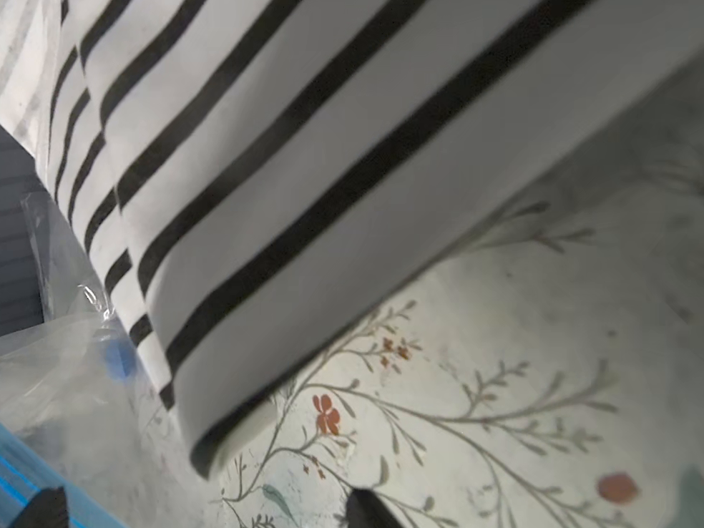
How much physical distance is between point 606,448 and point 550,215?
47 mm

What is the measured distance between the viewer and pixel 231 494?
0.27 m

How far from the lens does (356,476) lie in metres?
0.18

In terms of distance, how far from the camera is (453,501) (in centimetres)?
15.5

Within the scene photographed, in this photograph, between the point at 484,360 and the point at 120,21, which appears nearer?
the point at 120,21

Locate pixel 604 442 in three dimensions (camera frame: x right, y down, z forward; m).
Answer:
(0.049, 0.034, 0.121)

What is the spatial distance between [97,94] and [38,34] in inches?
3.85

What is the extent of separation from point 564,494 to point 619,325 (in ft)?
0.14

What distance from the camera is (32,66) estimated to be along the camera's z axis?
0.537ft

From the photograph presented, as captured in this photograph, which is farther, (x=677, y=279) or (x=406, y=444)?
(x=406, y=444)

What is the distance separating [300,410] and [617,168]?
0.14m

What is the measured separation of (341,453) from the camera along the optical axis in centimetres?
18.8

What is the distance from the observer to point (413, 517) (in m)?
0.17

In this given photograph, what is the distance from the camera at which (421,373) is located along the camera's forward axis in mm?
153

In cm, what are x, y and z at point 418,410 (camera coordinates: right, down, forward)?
(1.7, 4.0, 15.7)

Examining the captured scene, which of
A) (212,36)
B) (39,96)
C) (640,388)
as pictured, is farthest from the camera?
(39,96)

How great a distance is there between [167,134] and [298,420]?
0.457ft

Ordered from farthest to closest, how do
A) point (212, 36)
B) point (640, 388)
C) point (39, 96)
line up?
point (39, 96) > point (640, 388) > point (212, 36)

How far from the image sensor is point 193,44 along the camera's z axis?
0.09m

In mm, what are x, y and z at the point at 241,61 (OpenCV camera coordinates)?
(-22, -37, 90)

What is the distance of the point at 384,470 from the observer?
173mm

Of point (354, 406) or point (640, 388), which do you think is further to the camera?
point (354, 406)
